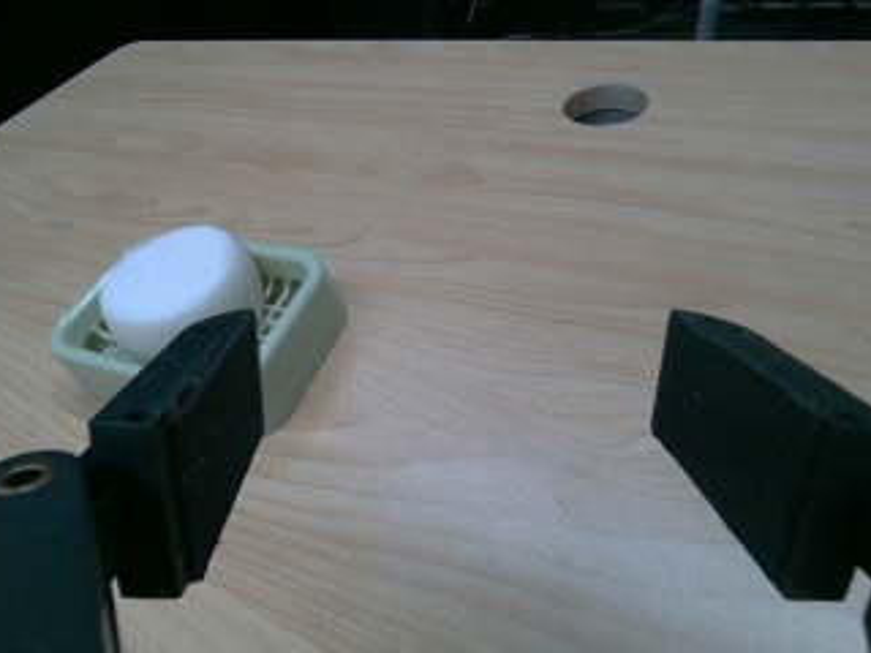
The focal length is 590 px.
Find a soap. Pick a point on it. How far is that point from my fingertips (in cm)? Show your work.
Where the fingertips would meet: pixel (456, 360), depth ≈ 11.2 cm
Soap: pixel (172, 287), depth ≈ 24.2 cm
Forward = object depth − fingertip depth = 24.2 − 11.2 = 13.0 cm
Right of the fingertips ≈ -10.6 cm
Down from the fingertips ≈ -2.3 cm
Total distance = √(forward² + right² + down²) = √(13.0² + (-10.6)² + (-2.3)²) = 16.9 cm
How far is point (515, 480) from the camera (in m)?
0.211
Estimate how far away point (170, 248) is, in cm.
26.0
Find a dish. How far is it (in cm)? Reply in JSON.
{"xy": [303, 327], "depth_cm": 25.0}
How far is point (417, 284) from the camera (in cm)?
29.0
